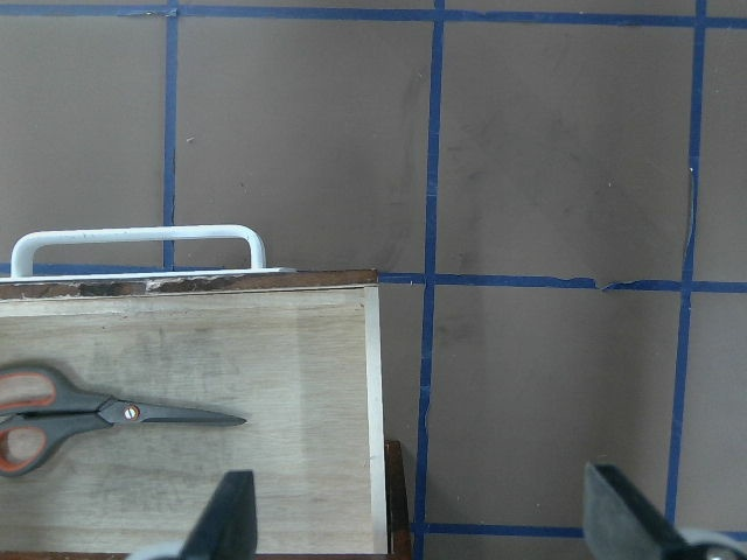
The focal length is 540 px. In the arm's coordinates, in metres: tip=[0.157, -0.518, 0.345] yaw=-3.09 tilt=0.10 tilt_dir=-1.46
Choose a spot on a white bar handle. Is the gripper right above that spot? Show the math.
White bar handle: pixel (21, 259)
Where the gripper would land: (394, 343)
Error right in the picture ≈ -0.248 m
Error up in the picture ≈ 0.077 m
Picture right, in the arm's axes = (cos(yaw), sin(yaw)) = (cos(-3.09), sin(-3.09)) = (-0.999, -0.052)
Picture up, in the arm's axes = (-sin(yaw), cos(yaw)) = (0.052, -0.999)
Move = error right * picture right + error up * picture up = -0.248 * (-0.999, -0.052) + 0.077 * (0.052, -0.999) = (0.252, -0.064) m
New position = tip + move = (0.157, -0.518) + (0.252, -0.064) = (0.409, -0.582) m
Distance to move = sqrt(0.252^2 + (-0.064)^2) = 0.260 m
Lined up (within 0.02 m)? 0.260 >= 0.02, so no
